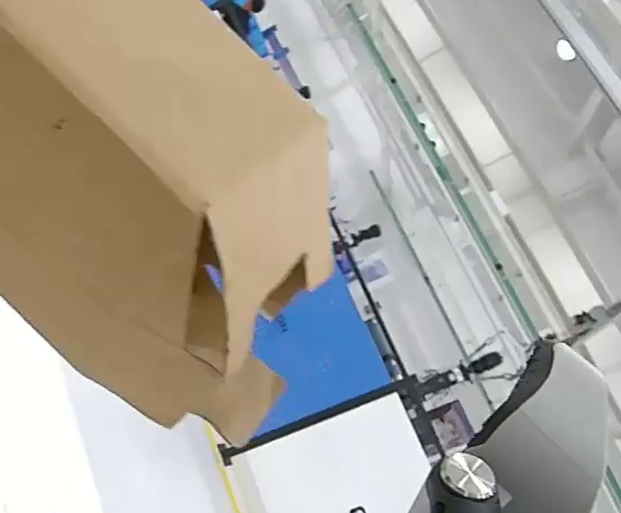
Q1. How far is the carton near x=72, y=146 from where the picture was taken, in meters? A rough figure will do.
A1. The camera is separated from the carton near x=72, y=146 by 0.13 m.

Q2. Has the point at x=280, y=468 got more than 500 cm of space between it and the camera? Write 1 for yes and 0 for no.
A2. 0

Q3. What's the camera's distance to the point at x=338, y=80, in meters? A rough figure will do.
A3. The distance between the lens and the point at x=338, y=80 is 5.39 m.

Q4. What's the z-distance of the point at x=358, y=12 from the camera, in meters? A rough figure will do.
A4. The point at x=358, y=12 is at a depth of 5.47 m.

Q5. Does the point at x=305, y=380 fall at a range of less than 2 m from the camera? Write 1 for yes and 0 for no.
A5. 0

